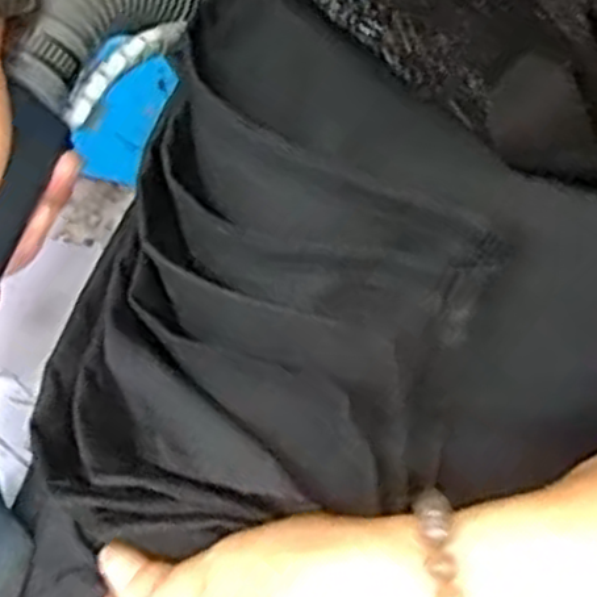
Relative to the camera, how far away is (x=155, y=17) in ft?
1.191

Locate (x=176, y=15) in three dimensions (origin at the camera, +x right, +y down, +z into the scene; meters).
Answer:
(-0.047, -0.110, 0.369)

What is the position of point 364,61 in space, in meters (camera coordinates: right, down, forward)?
(0.024, -0.085, 0.343)

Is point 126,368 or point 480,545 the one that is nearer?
point 480,545

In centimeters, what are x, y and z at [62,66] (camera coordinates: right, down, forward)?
(-8.1, -8.0, 32.5)

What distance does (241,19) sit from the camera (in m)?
0.348

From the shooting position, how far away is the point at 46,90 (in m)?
0.322

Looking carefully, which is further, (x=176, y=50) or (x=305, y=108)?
(x=176, y=50)

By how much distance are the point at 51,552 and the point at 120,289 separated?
0.091m

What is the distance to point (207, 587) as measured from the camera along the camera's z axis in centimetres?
28.8

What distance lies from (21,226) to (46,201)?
0.013 metres

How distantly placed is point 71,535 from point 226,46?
17.7cm

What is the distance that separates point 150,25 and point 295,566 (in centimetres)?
20.4

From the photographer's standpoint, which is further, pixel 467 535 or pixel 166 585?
pixel 166 585

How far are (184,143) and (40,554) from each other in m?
0.144

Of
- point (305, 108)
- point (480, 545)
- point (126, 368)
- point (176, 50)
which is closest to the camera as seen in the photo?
point (480, 545)

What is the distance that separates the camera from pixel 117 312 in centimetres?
31.0

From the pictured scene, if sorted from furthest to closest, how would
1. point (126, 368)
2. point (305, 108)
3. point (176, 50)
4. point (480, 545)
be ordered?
point (176, 50) > point (305, 108) > point (126, 368) > point (480, 545)

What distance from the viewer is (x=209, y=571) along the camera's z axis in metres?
0.292

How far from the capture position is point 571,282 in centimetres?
34.0

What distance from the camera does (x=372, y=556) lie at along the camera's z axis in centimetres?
27.1

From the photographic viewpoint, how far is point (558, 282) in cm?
33.9

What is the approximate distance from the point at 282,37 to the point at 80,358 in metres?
0.135
